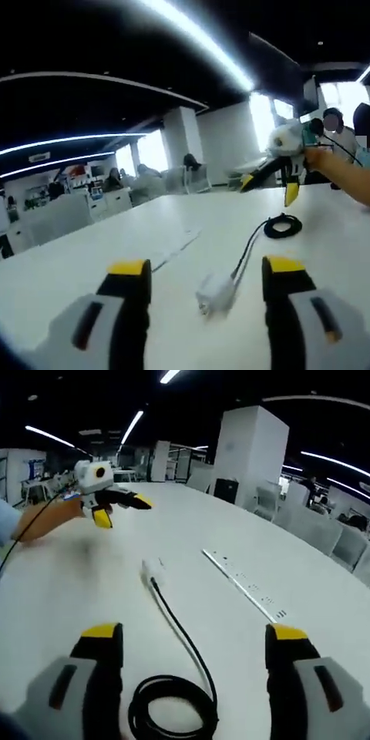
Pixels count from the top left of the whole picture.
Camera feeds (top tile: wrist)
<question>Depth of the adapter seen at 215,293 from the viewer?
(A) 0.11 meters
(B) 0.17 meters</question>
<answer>B</answer>
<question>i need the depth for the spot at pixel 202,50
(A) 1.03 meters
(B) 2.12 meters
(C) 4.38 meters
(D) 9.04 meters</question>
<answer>B</answer>
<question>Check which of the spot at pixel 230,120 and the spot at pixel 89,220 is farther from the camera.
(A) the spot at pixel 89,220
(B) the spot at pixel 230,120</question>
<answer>B</answer>
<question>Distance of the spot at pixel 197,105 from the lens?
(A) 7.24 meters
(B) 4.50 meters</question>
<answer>B</answer>
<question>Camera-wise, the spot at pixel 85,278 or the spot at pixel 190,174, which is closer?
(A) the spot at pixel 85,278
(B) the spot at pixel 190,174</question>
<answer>A</answer>
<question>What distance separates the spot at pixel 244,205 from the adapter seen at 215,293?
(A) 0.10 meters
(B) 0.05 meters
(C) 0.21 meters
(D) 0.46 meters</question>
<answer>D</answer>
